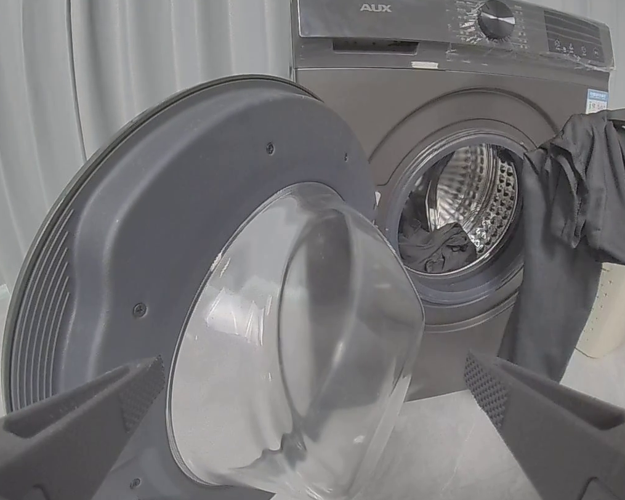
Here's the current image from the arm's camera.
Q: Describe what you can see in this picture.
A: An open gripper is in front of a grey front-loading washing machine with its round door open, dark fabric inside the drum and more dark fabric hanging at the right.
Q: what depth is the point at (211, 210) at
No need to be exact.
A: approximately 0.18 metres
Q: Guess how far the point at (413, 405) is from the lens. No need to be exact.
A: approximately 0.73 metres
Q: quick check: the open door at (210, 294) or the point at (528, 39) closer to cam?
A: the open door at (210, 294)
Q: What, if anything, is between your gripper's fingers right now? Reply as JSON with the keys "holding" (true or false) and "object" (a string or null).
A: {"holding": false, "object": null}
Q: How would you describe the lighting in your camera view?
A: Bright and fairly even
